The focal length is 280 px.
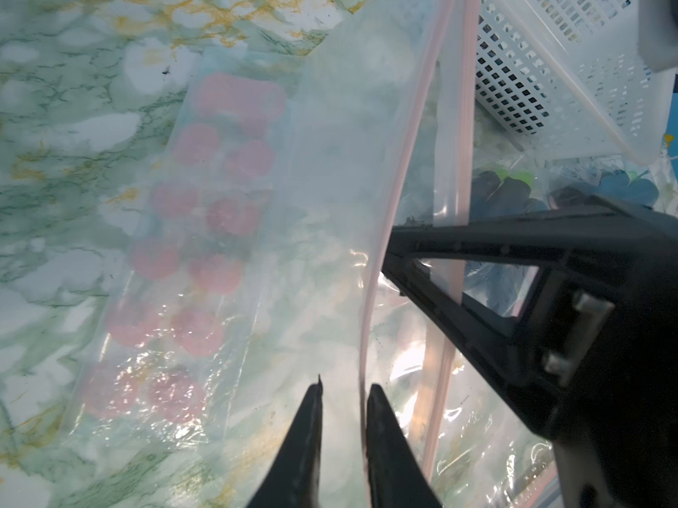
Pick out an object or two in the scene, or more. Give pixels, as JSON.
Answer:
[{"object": "zipper strip", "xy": [402, 167]}]

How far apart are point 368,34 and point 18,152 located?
310mm

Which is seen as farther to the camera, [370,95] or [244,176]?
[370,95]

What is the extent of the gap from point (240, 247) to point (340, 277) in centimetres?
9.0

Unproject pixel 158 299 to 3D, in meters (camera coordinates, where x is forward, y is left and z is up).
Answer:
(0.209, 0.131, -0.031)

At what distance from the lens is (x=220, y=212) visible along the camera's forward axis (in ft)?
0.748

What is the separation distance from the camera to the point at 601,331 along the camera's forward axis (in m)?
0.076

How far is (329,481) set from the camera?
243 millimetres

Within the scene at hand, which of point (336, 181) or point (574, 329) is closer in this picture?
point (574, 329)

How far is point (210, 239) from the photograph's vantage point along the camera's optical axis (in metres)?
0.224

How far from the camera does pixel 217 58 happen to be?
9.28 inches

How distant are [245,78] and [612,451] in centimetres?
29.8

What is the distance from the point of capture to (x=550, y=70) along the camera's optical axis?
25.1cm

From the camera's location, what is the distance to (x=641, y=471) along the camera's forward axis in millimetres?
72

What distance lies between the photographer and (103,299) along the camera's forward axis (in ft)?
0.648

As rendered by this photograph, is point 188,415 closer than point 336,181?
Yes

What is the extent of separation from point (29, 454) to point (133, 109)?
22.1cm

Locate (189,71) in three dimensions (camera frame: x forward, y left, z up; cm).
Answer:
(22.7, 12.3, 14.1)
